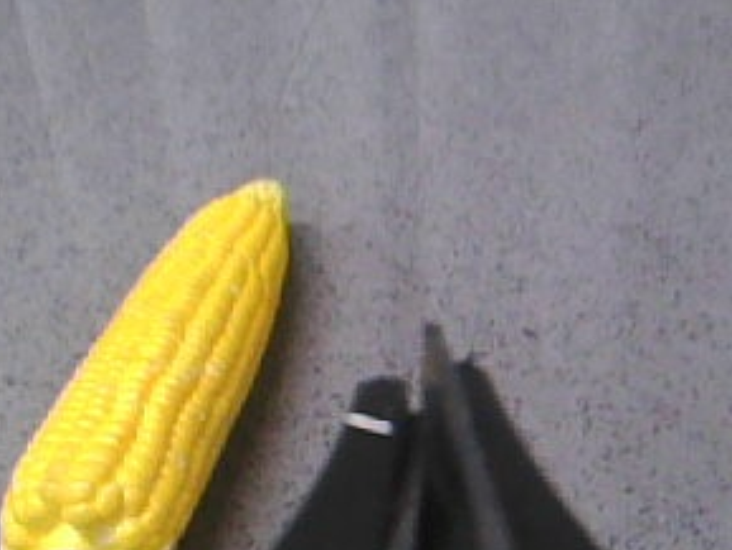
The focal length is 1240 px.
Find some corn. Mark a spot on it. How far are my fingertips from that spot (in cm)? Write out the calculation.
Where the fingertips would meet: pixel (436, 470), depth ≈ 11.7 cm
Corn: pixel (112, 475), depth ≈ 32.2 cm
Ahead = object depth - fingertip depth = 32.2 - 11.7 = 20.5 cm
Right of the fingertips ≈ -7.8 cm
Down from the fingertips ≈ 5.7 cm
Total distance = √(ahead² + right² + down²) = √(20.5² + (-7.8)² + 5.7²) = 22.7 cm
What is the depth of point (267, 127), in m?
0.56
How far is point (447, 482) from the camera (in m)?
0.09
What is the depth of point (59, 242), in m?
0.49
